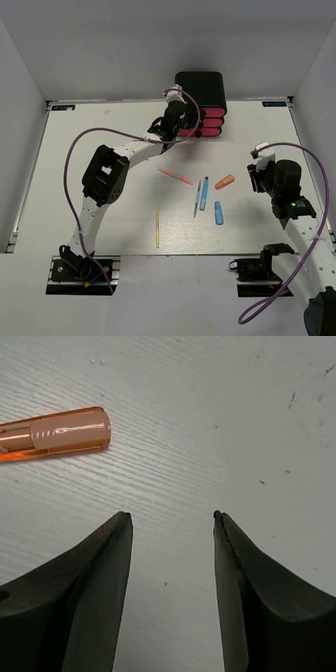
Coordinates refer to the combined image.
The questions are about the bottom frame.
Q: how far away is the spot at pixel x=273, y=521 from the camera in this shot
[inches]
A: Estimated at 12 inches.
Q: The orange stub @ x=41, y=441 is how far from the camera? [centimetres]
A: I'd estimate 26 centimetres.
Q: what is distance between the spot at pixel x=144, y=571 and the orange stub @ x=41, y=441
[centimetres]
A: Just about 10 centimetres.
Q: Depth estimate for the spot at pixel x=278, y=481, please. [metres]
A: 0.30 metres from the camera.
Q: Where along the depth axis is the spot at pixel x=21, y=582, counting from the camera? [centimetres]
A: It's 9 centimetres away.
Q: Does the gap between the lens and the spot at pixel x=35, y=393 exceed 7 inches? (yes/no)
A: Yes.
